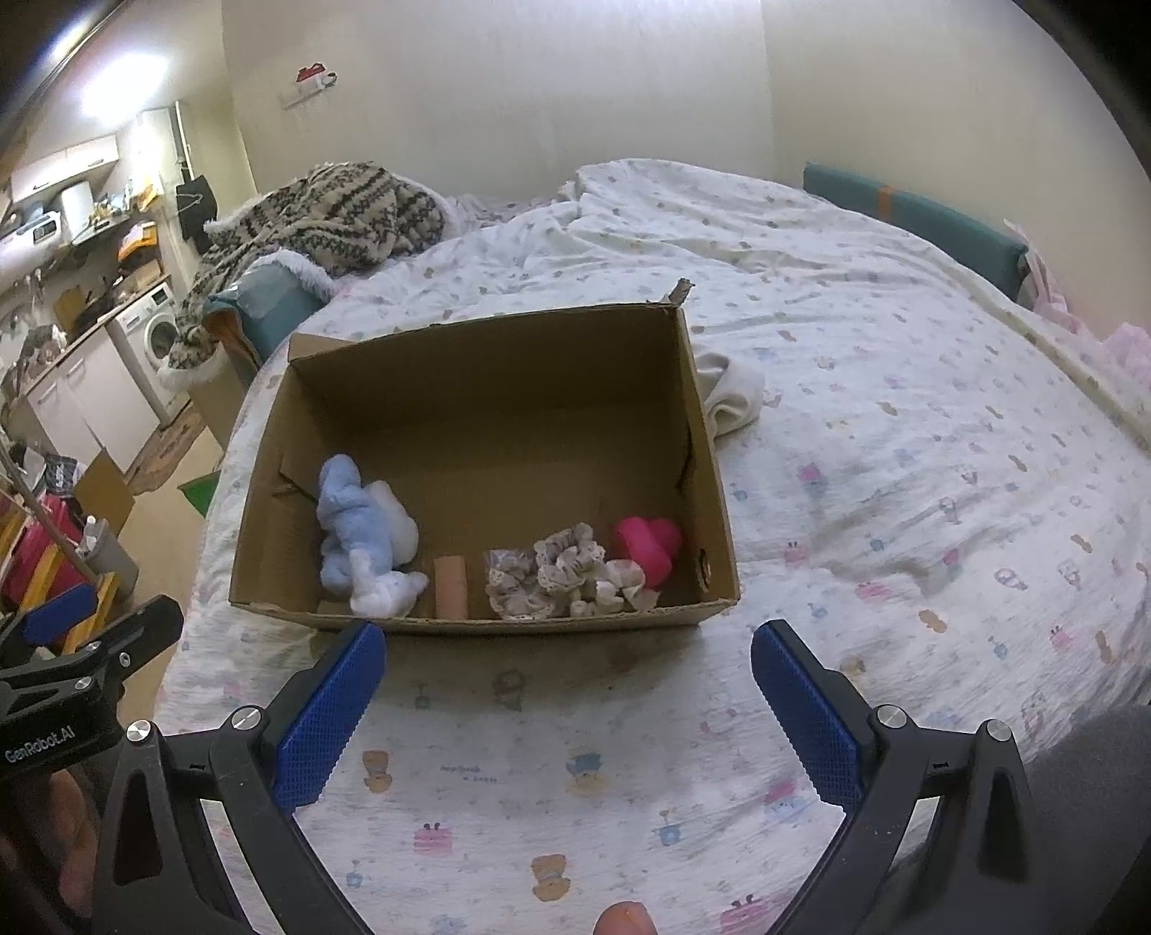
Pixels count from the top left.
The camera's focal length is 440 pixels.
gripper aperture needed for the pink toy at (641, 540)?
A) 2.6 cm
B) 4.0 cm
B
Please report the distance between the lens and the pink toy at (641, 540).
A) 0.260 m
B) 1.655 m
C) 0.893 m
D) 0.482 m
A
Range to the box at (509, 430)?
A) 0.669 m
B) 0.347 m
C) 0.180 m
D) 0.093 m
B
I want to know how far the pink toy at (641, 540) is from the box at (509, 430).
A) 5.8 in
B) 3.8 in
A
